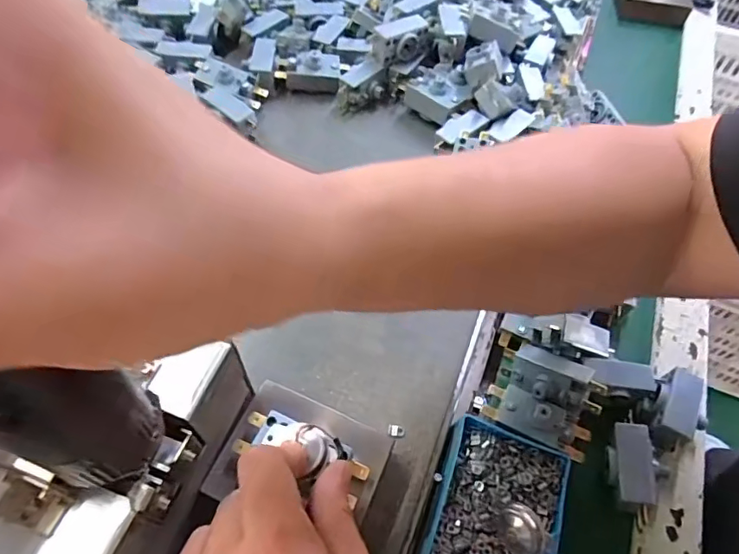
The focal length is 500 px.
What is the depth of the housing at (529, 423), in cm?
31.5
